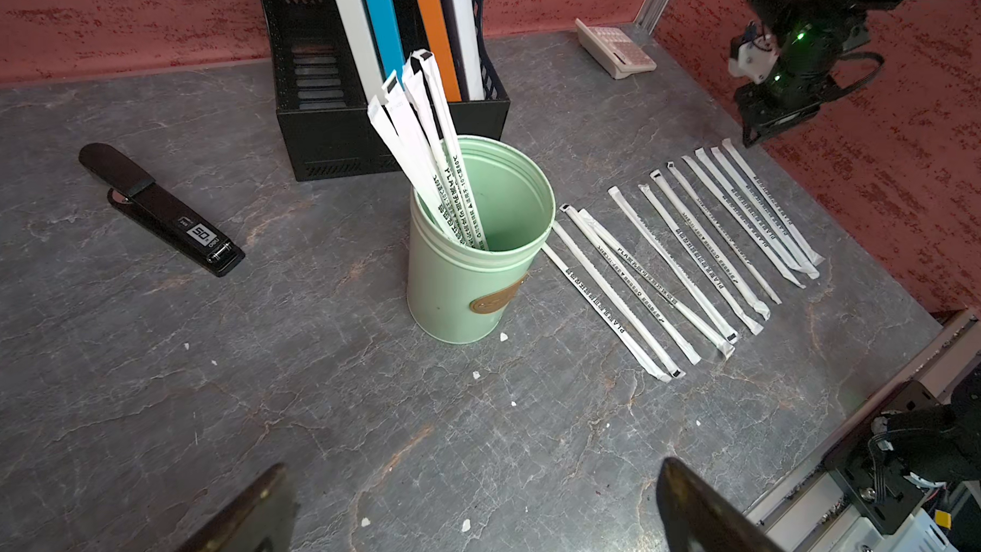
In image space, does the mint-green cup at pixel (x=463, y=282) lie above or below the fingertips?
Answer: Above
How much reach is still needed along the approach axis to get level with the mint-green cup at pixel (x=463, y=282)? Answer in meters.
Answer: 0.173 m
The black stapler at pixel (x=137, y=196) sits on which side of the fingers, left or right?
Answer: Left
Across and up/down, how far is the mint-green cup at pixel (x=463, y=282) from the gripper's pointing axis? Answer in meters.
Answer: 0.009 m to the left, 0.040 m down
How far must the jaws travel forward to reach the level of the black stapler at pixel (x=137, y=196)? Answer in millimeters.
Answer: 260 mm
